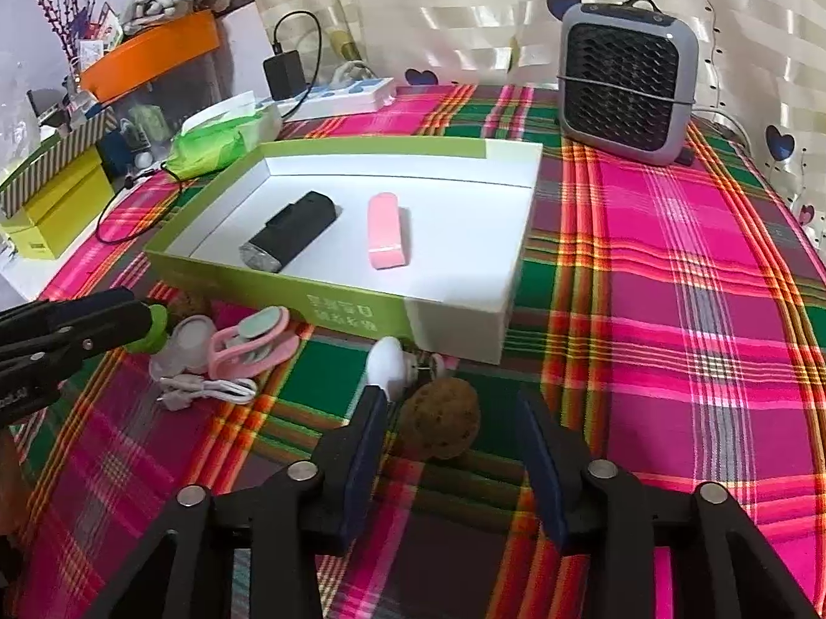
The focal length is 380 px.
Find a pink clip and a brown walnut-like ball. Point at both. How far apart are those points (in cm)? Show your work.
Pink clip: pixel (250, 347), depth ~ 15.9 cm
Brown walnut-like ball: pixel (441, 421), depth ~ 12.5 cm
Offset in the image plane ~ 9.0 cm
Depth offset = 15.9 - 12.5 = 3.4 cm
Distance = sqrt(offset in the image plane**2 + depth offset**2) = sqrt(9.0**2 + 3.4**2) = 9.6 cm
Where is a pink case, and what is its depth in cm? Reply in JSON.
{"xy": [387, 230], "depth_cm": 20.1}
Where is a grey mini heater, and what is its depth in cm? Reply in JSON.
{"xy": [627, 81], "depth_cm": 24.4}
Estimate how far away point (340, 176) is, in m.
0.294
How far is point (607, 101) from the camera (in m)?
0.264
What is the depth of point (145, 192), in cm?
36.7
